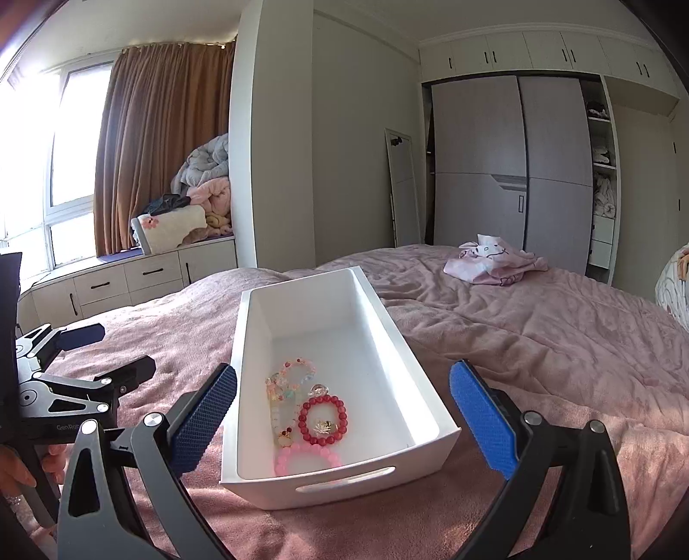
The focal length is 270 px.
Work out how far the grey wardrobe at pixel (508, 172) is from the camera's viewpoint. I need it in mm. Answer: Around 1735 mm.
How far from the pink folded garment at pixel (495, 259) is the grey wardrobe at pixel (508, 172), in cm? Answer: I'd say 159.4 cm.
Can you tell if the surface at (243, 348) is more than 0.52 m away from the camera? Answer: No
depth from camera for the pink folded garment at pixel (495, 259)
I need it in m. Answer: Around 0.723 m.
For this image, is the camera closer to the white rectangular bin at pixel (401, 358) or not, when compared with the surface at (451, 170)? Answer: Yes
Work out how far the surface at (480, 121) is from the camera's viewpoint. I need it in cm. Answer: Approximately 175.7 cm.
